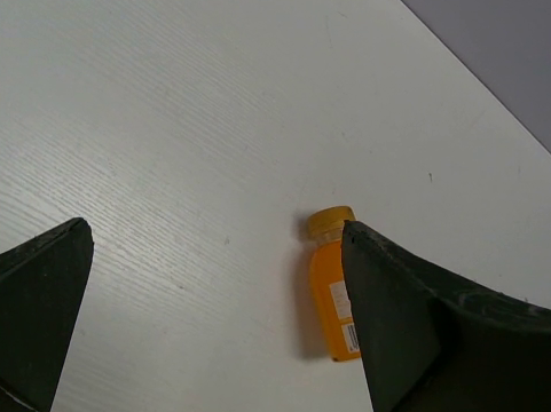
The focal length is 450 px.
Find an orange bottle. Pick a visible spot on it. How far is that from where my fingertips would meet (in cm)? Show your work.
Where the fingertips would meet: at (214, 230), depth ≈ 14.9 cm
Orange bottle: at (324, 223), depth ≈ 36.8 cm
Forward = object depth - fingertip depth = 36.8 - 14.9 = 21.9 cm
Right of the fingertips ≈ 8.2 cm
Down from the fingertips ≈ 2.0 cm
Distance = sqrt(forward^2 + right^2 + down^2) = sqrt(21.9^2 + 8.2^2 + 2.0^2) = 23.5 cm
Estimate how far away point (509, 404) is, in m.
0.061
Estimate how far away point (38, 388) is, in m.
0.109
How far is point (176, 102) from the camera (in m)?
0.357
